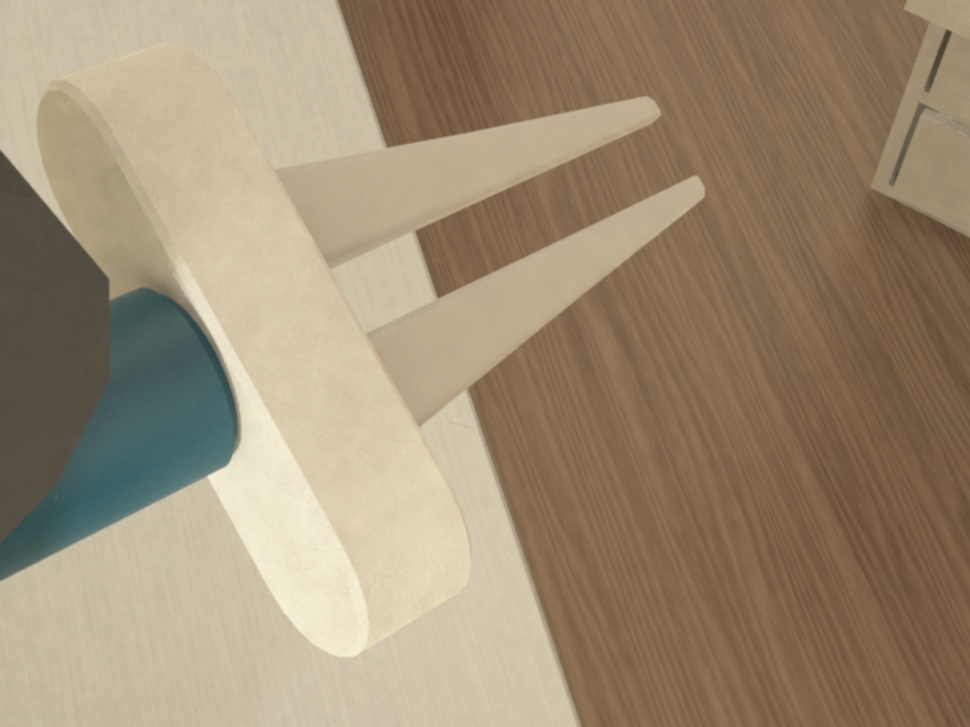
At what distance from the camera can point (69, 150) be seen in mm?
346

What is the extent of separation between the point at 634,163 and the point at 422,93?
26.9 centimetres

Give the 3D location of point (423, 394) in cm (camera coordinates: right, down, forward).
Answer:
(-1.4, 0.7, 35.9)

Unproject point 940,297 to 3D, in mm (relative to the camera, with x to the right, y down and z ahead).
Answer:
(499, -72, 1697)

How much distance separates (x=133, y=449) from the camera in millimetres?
315

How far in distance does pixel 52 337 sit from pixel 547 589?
4.334 ft

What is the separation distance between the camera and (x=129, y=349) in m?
0.318

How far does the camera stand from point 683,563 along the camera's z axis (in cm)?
152.3

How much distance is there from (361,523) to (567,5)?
65.93 inches

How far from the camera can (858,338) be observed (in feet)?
5.468

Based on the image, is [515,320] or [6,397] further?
[515,320]

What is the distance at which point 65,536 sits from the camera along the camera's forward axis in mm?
315

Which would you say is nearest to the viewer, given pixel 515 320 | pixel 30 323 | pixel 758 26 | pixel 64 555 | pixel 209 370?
pixel 30 323

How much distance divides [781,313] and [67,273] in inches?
60.15

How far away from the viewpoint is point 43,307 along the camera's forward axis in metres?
0.204

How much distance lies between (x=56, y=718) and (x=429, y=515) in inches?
14.64

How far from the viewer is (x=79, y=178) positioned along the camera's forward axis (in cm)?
34.9

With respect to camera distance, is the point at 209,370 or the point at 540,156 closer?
the point at 209,370

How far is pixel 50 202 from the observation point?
0.789 metres

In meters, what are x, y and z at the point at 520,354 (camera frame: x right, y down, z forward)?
(0.038, -0.010, 1.650)

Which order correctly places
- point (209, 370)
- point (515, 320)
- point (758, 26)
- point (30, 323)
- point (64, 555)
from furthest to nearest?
point (758, 26), point (64, 555), point (515, 320), point (209, 370), point (30, 323)

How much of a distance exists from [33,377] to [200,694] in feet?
1.519
